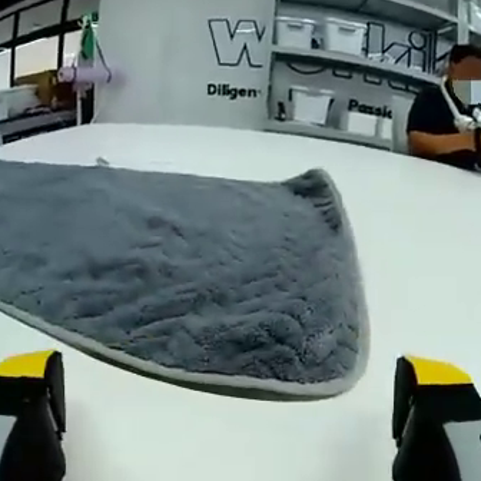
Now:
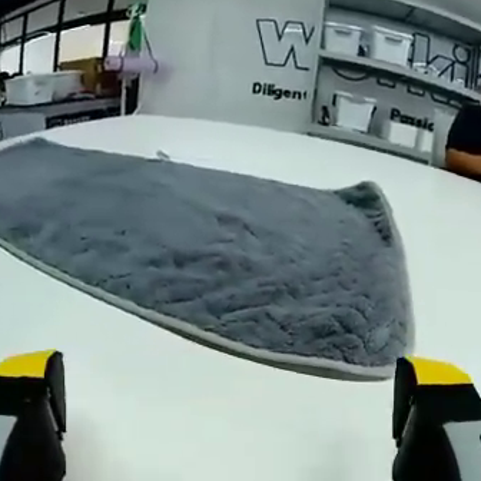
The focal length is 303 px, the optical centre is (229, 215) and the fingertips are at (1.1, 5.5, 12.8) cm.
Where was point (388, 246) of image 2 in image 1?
[336, 237]
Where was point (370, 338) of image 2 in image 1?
[307, 348]
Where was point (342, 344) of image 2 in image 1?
[271, 358]
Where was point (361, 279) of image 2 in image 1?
[302, 278]
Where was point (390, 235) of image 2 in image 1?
[339, 224]
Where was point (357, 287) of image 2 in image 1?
[295, 287]
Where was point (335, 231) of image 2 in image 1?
[278, 225]
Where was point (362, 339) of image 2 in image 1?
[297, 351]
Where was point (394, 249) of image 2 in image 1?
[343, 240]
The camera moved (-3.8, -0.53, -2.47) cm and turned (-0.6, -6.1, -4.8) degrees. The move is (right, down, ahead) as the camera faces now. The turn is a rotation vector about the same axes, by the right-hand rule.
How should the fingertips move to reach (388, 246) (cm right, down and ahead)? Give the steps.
Same point in image 1: (336, 237)
Lens distortion: too large to triangulate
Depth: about 27.9 cm
Right of the camera: about 16.3 cm
Down from the camera: about 3.2 cm
Offset = (right, down, depth) - fingertips = (16.3, 3.2, 27.9) - (1.1, 5.5, 12.8) = (15.2, -2.3, 15.1) cm
Would closing now pinch that exact spot? no
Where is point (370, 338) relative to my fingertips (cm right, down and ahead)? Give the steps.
Same point in image 1: (307, 348)
Lens distortion: too large to triangulate
Depth: about 16.5 cm
Right of the camera: about 8.8 cm
Down from the camera: about 7.7 cm
Offset = (right, down, depth) - fingertips = (8.8, 7.7, 16.5) - (1.1, 5.5, 12.8) = (7.7, 2.2, 3.7) cm
Would closing now pinch that exact spot? no
